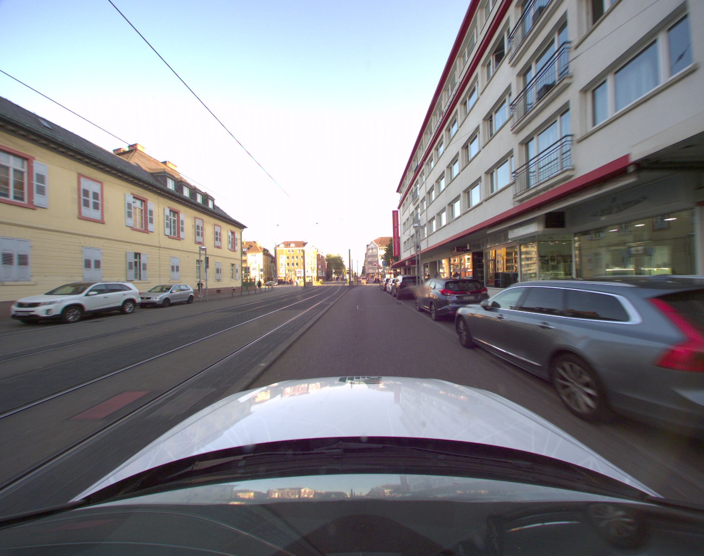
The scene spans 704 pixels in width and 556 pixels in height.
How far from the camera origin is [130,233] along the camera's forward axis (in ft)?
61.5

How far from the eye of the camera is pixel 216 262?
29.8 metres

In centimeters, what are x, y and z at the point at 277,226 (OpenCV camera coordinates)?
(-603, -375, 1995)

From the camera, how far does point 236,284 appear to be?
1357 inches

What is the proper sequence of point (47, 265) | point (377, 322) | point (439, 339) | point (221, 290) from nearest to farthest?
point (439, 339)
point (377, 322)
point (47, 265)
point (221, 290)

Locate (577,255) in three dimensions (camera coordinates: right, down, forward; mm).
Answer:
(6900, -652, 8250)

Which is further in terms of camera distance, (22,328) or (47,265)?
(47,265)

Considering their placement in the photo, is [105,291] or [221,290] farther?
[221,290]

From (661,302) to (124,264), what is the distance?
24604 millimetres

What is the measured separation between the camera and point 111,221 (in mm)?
17385

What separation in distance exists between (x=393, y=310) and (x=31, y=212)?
730 inches

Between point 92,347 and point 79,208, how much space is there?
1480cm

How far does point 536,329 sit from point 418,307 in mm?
8392

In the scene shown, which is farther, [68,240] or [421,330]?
[68,240]

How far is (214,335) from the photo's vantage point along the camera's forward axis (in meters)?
7.17

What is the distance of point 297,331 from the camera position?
7260 mm

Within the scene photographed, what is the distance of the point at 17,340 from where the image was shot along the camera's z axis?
8022mm

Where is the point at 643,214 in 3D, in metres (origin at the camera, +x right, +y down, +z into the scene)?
(6.56, -1.41, 6.04)

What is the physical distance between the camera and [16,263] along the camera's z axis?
1249 cm

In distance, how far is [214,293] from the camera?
95.9 ft

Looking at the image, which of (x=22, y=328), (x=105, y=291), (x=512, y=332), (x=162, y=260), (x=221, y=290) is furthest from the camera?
(x=221, y=290)

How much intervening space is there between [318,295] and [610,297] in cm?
2159

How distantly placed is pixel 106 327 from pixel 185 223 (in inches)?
687
